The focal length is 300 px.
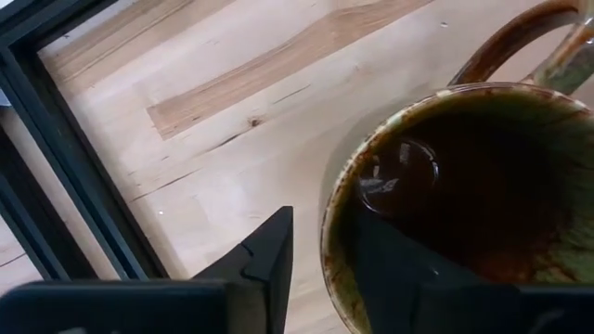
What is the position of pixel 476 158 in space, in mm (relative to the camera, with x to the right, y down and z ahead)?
(89, -6, 149)

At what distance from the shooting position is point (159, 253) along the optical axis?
0.23 metres

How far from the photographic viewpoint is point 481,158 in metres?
0.15

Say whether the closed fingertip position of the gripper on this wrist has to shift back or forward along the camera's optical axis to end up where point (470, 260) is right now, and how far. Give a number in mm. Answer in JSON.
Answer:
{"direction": "forward", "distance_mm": 27}

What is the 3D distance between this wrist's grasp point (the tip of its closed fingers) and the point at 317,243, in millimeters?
112

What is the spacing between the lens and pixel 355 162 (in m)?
0.09

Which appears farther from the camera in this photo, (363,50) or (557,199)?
(363,50)

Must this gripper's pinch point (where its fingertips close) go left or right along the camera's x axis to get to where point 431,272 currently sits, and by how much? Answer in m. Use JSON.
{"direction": "right", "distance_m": 0.017}

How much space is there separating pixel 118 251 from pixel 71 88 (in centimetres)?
11.9

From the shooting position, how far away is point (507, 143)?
4.91 inches

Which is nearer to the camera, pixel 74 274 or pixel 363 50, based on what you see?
pixel 363 50

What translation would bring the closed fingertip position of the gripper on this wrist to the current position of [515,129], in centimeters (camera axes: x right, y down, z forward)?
(7.0, -3.4, 0.0)

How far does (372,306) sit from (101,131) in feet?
0.71

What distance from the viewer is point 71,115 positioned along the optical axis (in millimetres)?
209

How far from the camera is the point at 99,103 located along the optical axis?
8.19 inches

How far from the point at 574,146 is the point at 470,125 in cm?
4.5

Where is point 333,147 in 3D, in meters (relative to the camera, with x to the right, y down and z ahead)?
(0.023, -0.015, 0.202)

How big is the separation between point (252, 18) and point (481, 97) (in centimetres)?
15.3

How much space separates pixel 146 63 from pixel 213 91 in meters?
0.05

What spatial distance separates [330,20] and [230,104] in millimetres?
83

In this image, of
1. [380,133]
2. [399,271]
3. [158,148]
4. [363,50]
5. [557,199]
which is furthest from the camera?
[158,148]

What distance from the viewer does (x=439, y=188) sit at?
0.17 m

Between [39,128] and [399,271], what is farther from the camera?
[39,128]

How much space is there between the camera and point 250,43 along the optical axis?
193 millimetres

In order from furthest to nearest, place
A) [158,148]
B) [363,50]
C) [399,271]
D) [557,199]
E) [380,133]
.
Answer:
1. [158,148]
2. [363,50]
3. [557,199]
4. [380,133]
5. [399,271]

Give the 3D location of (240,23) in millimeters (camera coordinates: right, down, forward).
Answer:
(-37, -94, 191)

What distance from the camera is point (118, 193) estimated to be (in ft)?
0.72
